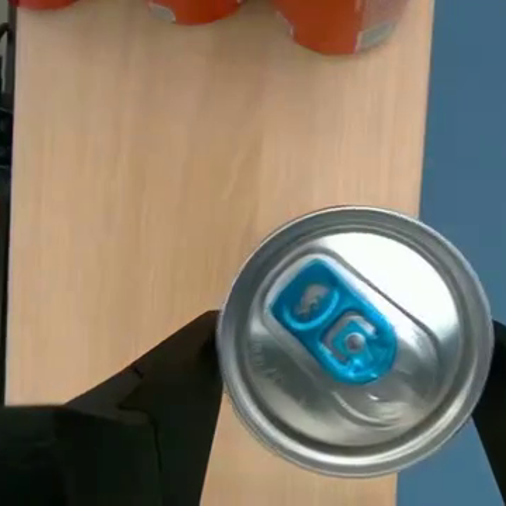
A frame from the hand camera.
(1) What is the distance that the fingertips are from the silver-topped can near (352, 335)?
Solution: I estimate 3 centimeters.
